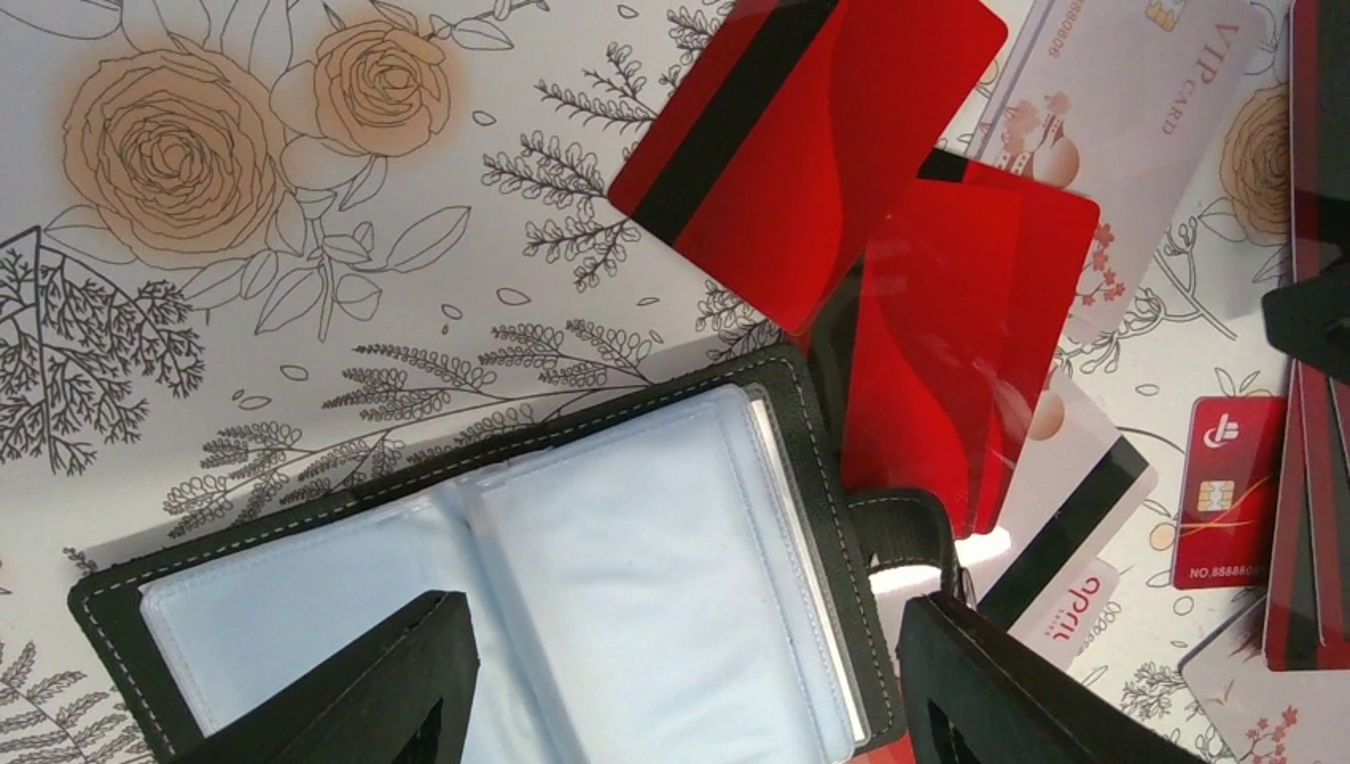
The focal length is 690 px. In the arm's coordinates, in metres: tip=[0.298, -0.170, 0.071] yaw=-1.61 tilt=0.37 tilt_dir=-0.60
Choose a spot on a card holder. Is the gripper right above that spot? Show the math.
Card holder: pixel (634, 532)
Where the gripper would land: (641, 512)
Offset right in the image ≈ -0.002 m
Offset up in the image ≈ -0.004 m
Image right, in the arm's axes = (cos(yaw), sin(yaw)) = (cos(-1.61), sin(-1.61)) = (-0.039, -0.999)
Image up, in the arm's axes = (-sin(yaw), cos(yaw)) = (0.999, -0.039)
Move = offset right × image right + offset up × image up = -0.002 × (-0.039, -0.999) + (-0.004) × (0.999, -0.039) = (-0.004, 0.002) m
Goal = tip + move = (0.298, -0.170) + (-0.004, 0.002) = (0.294, -0.168) m
Length of the move = √((-0.004)² + 0.002²) = 0.004 m
Lined up (within 0.02 m)? 0.004 < 0.02, so yes
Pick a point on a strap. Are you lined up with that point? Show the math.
Strap: pixel (901, 524)
Where the gripper would land: (641, 512)
Offset right in the image ≈ 0.062 m
Offset up in the image ≈ -0.010 m
Image right, in the arm's axes = (cos(yaw), sin(yaw)) = (cos(-1.61), sin(-1.61)) = (-0.039, -0.999)
Image up, in the arm's axes = (-sin(yaw), cos(yaw)) = (0.999, -0.039)
Move = offset right × image right + offset up × image up = 0.062 × (-0.039, -0.999) + (-0.010) × (0.999, -0.039) = (-0.012, -0.062) m
Goal = tip + move = (0.298, -0.170) + (-0.012, -0.062) = (0.286, -0.232) m
Length of the move = √((-0.012)² + (-0.062)²) = 0.063 m
Lined up (within 0.02 m)? 0.063 ≥ 0.02, so no
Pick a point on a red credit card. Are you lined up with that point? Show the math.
Red credit card: pixel (1229, 486)
Where the gripper would land: (641, 512)
Offset right in the image ≈ 0.164 m
Offset up in the image ≈ -0.010 m, ignoring height (the point only appears above the landing spot because of the viewpoint)
Image right, in the arm's axes = (cos(yaw), sin(yaw)) = (cos(-1.61), sin(-1.61)) = (-0.039, -0.999)
Image up, in the arm's axes = (-sin(yaw), cos(yaw)) = (0.999, -0.039)
Move = offset right × image right + offset up × image up = 0.164 × (-0.039, -0.999) + (-0.010) × (0.999, -0.039) = (-0.016, -0.163) m
Goal = tip + move = (0.298, -0.170) + (-0.016, -0.163) = (0.282, -0.333) m
Length of the move = √((-0.016)² + (-0.163)²) = 0.164 m
Lined up (within 0.02 m)? 0.164 ≥ 0.02, so no
